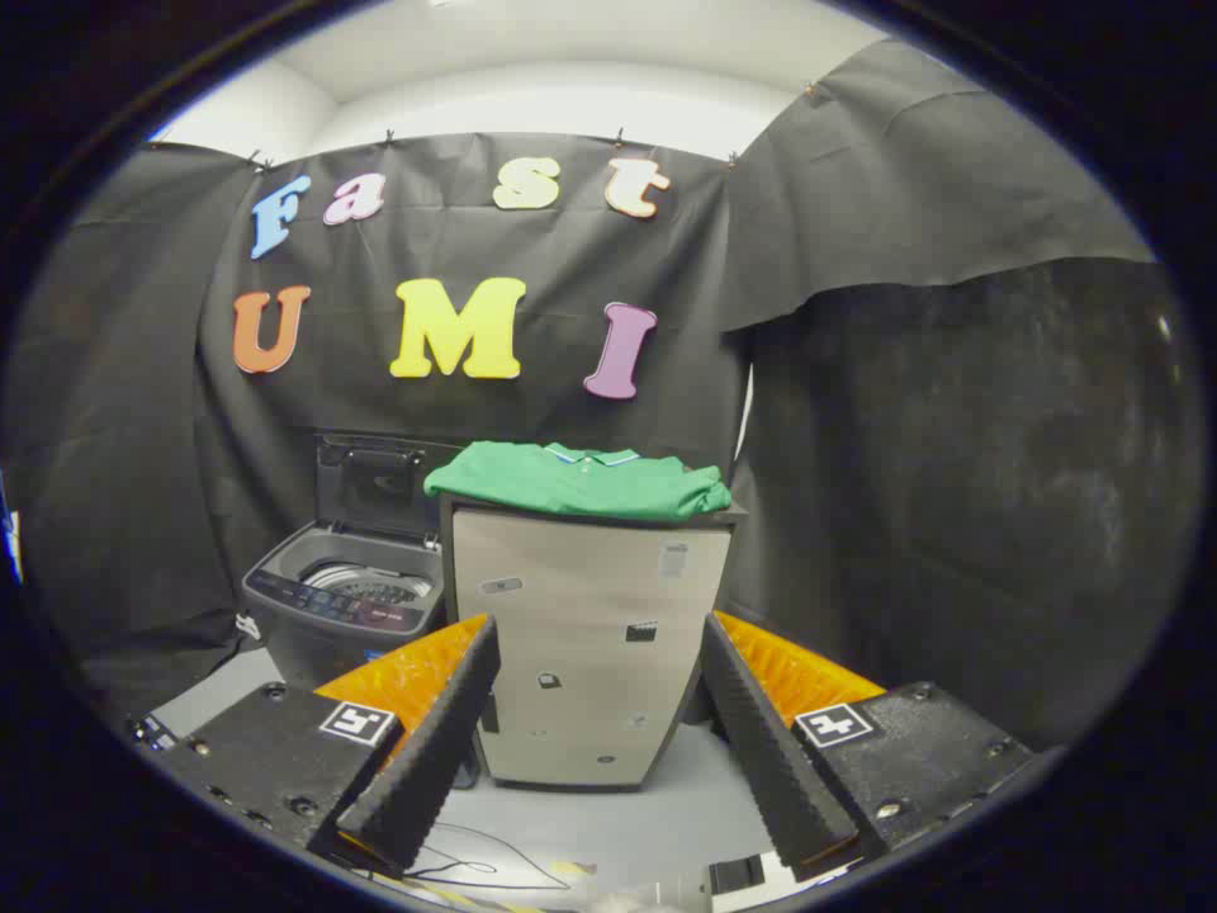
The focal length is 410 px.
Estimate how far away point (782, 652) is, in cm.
11.0
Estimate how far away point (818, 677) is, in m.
0.091
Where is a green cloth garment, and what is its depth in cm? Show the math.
Position in the image: (554, 479)
Opposite edges: (439, 469), (730, 494)
Apparent size = sqrt((730 - 439)**2 + (494 - 469)**2) = 292 px
Actual size ~ 38.3 cm
Distance = focal length * actual size / apparent size = 410 * 38.3 / 292 = 53.8 cm
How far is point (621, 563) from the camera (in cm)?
51.6
